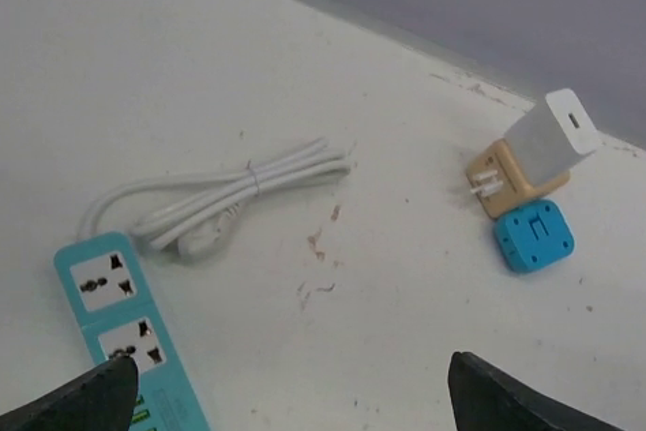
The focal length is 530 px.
### The blue adapter at (533, 233) sideways from the fingers: how far? Roughly is fine.
Right: 194 millimeters.

### Is the tan socket at (500, 173) at a distance of less than 700 millimeters from the tips of the gripper fingers?
Yes.

### The gripper needs to line up with the white plug at (556, 137); what side-to-side move does that take? Roughly is fine.
Right: 186 millimeters.

### remaining end effector advance to the white plug at (556, 137)? Roughly is fine.
Around 260 millimeters.

